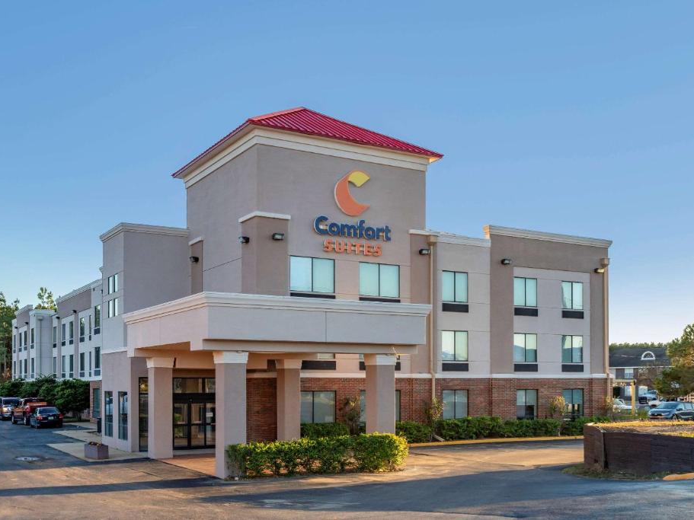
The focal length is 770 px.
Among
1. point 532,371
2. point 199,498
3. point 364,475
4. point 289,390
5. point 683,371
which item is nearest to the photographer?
point 199,498

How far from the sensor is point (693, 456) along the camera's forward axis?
834 inches

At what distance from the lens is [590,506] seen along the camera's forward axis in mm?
15867

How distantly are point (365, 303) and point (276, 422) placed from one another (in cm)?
767

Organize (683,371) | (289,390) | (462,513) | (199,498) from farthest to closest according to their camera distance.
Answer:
(683,371) > (289,390) > (199,498) > (462,513)

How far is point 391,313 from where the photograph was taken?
1070 inches

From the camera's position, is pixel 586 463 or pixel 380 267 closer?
pixel 586 463

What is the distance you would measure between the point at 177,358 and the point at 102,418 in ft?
24.8

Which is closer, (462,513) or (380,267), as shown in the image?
(462,513)

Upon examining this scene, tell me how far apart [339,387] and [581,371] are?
613 inches

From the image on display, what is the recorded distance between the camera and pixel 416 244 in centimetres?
3535

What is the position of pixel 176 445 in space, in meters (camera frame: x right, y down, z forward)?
(-6.90, 7.48, 31.26)

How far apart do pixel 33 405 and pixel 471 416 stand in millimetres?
30569

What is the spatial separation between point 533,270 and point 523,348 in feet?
13.4

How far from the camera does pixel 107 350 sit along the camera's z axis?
1371 inches

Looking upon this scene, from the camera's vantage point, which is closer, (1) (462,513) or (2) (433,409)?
(1) (462,513)

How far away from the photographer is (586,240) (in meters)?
42.3

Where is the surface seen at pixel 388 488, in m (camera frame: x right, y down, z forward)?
(1.18, 6.44, 21.80)

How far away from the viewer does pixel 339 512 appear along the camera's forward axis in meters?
17.2

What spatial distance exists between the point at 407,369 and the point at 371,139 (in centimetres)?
1066

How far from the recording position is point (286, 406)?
100 feet

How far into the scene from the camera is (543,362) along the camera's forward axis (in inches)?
1593

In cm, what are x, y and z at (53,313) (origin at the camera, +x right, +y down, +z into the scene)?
(-2649, 482, 6984)
